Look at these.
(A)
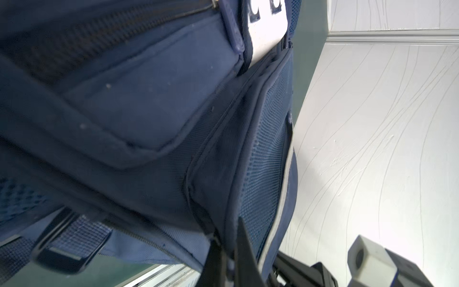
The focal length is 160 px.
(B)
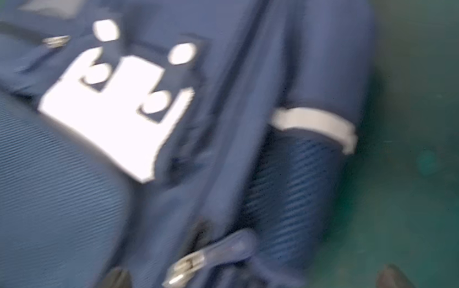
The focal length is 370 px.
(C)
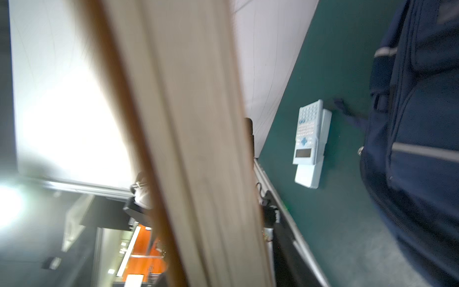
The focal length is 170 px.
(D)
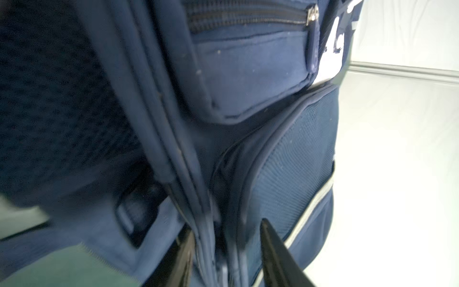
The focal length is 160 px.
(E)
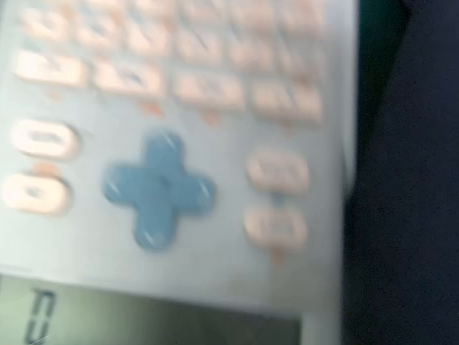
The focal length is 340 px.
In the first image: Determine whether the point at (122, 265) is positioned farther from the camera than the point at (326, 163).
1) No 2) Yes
1) No
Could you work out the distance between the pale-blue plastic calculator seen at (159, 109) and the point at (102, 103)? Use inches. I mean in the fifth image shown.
0.5 inches.
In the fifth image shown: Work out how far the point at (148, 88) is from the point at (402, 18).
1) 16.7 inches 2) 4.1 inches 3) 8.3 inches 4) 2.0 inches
2) 4.1 inches
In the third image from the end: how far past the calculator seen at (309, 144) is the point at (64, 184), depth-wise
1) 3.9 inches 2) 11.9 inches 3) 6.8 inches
2) 11.9 inches
